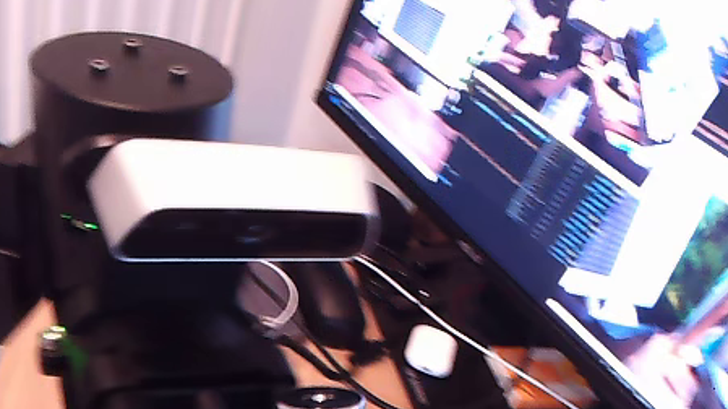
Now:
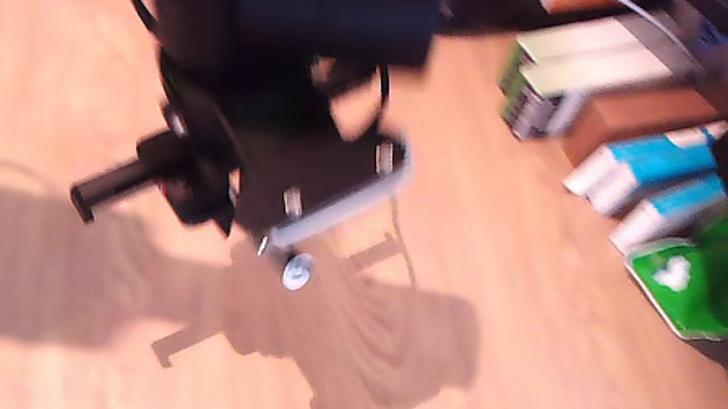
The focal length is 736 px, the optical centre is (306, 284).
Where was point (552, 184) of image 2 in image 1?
out of view
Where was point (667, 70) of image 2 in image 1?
out of view
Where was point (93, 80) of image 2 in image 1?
out of view
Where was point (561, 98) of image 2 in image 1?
out of view
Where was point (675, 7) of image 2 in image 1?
out of view
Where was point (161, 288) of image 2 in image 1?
out of view
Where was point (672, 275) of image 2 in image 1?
out of view
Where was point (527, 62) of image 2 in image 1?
out of view
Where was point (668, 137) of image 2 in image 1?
out of view
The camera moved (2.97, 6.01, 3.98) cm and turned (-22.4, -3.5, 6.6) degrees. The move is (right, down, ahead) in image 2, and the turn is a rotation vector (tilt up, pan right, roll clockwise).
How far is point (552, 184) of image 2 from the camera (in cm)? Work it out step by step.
Same point in image 1: out of view, so can't triangulate
Estimated depth ≈ 60.0 cm
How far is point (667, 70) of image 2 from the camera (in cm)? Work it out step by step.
Same point in image 1: out of view, so can't triangulate
Estimated depth ≈ 61.2 cm
